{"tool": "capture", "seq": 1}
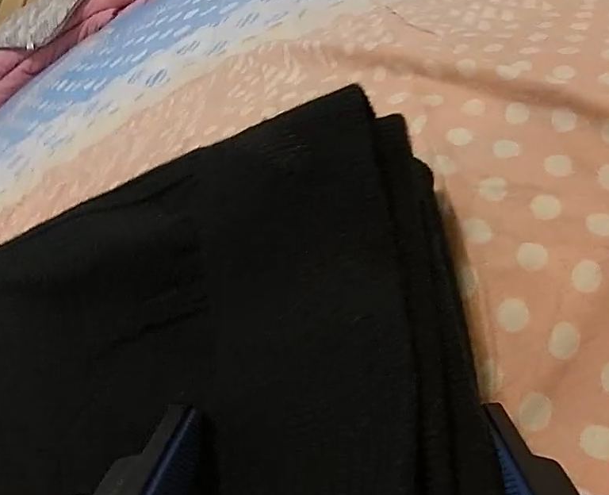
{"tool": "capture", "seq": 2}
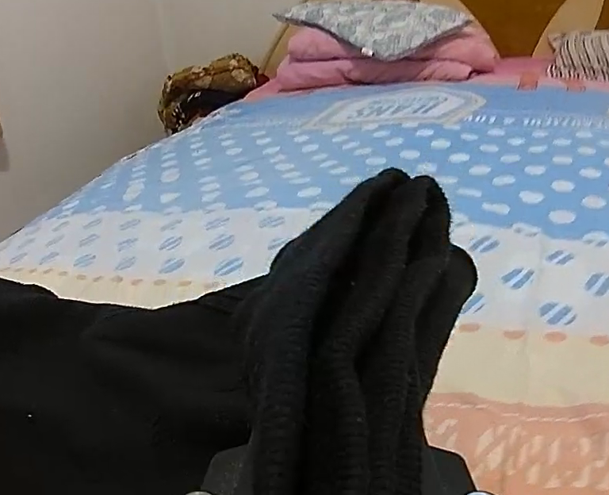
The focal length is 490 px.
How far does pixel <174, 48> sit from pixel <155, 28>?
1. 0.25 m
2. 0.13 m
2
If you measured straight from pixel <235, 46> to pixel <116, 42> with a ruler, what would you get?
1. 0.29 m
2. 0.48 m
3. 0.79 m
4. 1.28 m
2
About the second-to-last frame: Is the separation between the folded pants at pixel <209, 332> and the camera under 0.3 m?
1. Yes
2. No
1
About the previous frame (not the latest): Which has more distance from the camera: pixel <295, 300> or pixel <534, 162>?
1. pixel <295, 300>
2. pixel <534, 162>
2
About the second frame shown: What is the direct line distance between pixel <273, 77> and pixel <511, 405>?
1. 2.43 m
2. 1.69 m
2
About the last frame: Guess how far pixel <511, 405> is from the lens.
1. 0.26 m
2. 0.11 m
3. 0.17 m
1
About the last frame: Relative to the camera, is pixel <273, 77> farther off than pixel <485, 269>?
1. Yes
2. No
1
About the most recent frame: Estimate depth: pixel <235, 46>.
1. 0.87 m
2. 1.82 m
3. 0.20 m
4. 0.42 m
2
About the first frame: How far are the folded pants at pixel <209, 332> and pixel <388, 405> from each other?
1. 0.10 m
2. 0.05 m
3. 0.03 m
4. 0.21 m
2
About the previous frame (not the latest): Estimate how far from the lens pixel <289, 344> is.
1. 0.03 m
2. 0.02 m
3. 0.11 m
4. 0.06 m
3
